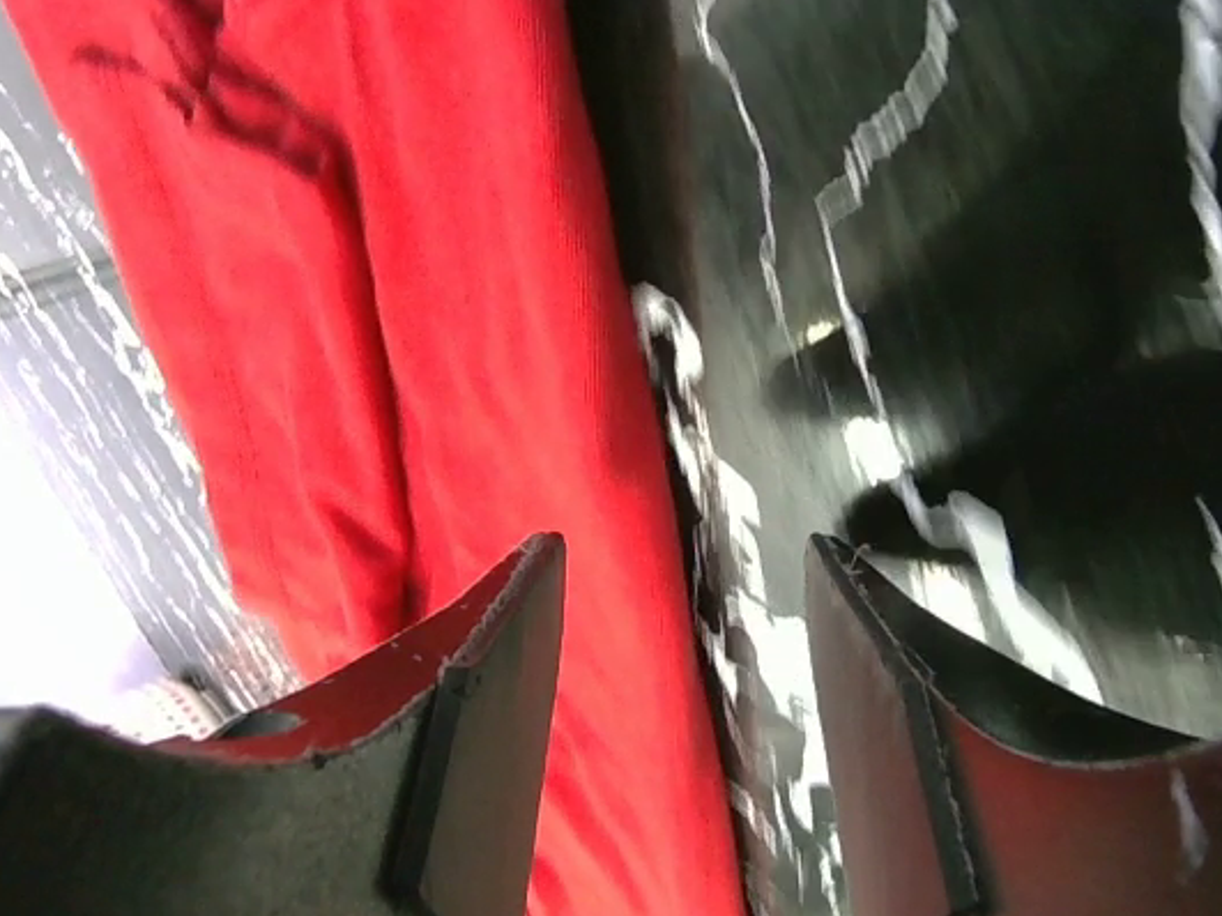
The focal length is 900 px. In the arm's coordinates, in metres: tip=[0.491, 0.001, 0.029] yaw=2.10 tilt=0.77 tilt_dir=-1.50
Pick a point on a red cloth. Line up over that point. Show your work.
Red cloth: at (307, 77)
Going straight down, the gripper lands at: (750, 500)
Offset right in the picture ~ -0.101 m
Offset up in the picture ~ 0.063 m
Picture right, in the arm's axes = (cos(yaw), sin(yaw)) = (cos(2.10), sin(2.10)) = (-0.505, 0.863)
Picture up, in the arm's axes = (-sin(yaw), cos(yaw)) = (-0.863, -0.505)
Move = offset right * picture right + offset up * picture up = -0.101 * (-0.505, 0.863) + 0.063 * (-0.863, -0.505) = (-0.003, -0.119) m
Goal = tip + move = (0.491, 0.001) + (-0.003, -0.119) = (0.488, -0.118) m
Distance to move = sqrt((-0.003)**2 + (-0.119)**2) = 0.119 m
Already lined up (within 0.02 m)? 0.119 >= 0.02, so no
